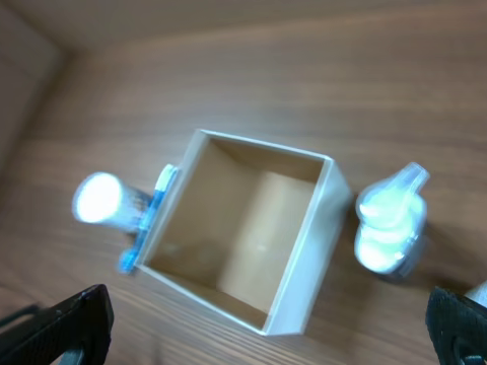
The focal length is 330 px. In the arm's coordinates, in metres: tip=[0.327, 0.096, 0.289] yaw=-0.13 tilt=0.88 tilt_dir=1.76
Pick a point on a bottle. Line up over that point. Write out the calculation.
Bottle: at (390, 204)
Spot straight below the gripper: (376, 313)
Offset right in the image: about 0.031 m
Offset up in the image: about 0.071 m
Image right, in the arm's axes = (cos(yaw), sin(yaw)) = (cos(-0.13), sin(-0.13)) = (0.992, -0.130)
Image up, in the arm's axes = (-sin(yaw), cos(yaw)) = (0.130, 0.992)
Move = offset right * image right + offset up * image up = 0.031 * (0.992, -0.130) + 0.071 * (0.130, 0.992) = (0.040, 0.066) m
Target = tip + move = (0.327, 0.096) + (0.040, 0.066) = (0.367, 0.162) m
Distance to move = sqrt(0.040^2 + 0.066^2) = 0.077 m
Lined up to begin with (within 0.02 m)? 0.077 >= 0.02, so no
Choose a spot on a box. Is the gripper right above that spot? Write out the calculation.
Box: at (241, 239)
Spot straight below the gripper: (376, 313)
Offset right in the image: about -0.174 m
Offset up in the image: about 0.094 m
Image right, in the arm's axes = (cos(yaw), sin(yaw)) = (cos(-0.13), sin(-0.13)) = (0.992, -0.130)
Image up, in the arm's axes = (-sin(yaw), cos(yaw)) = (0.130, 0.992)
Move = offset right * image right + offset up * image up = -0.174 * (0.992, -0.130) + 0.094 * (0.130, 0.992) = (-0.160, 0.116) m
Target = tip + move = (0.327, 0.096) + (-0.160, 0.116) = (0.167, 0.212) m
Distance to move = sqrt((-0.160)^2 + 0.116^2) = 0.198 m
Lined up (within 0.02 m)? 0.198 >= 0.02, so no
